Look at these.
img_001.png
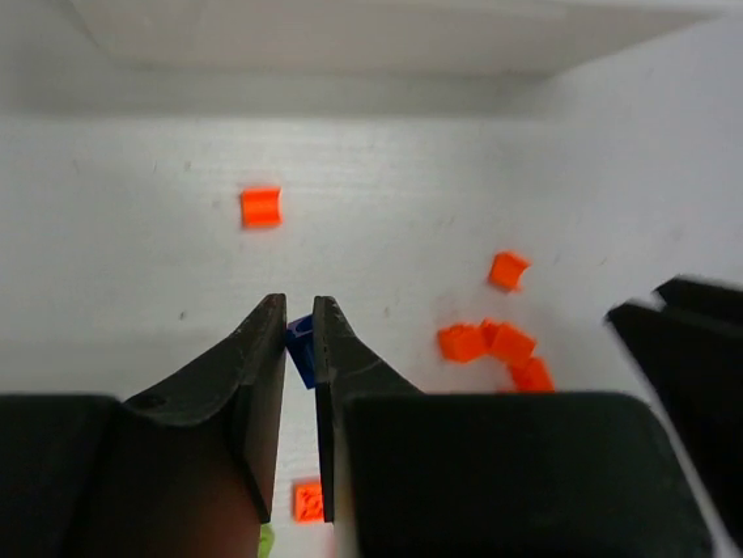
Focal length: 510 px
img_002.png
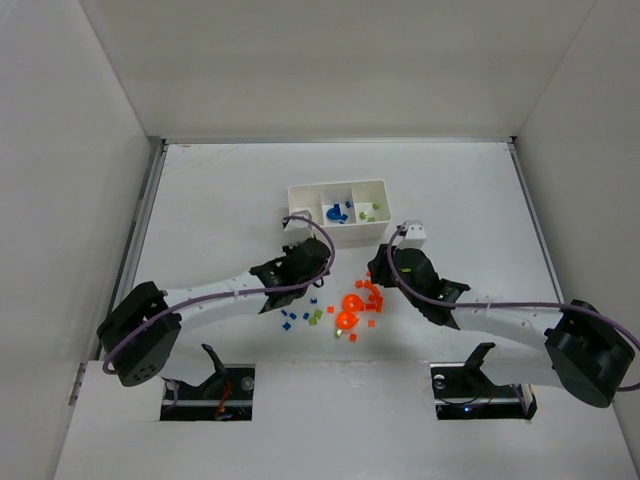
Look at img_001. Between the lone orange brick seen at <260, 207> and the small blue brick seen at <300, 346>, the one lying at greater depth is the lone orange brick.
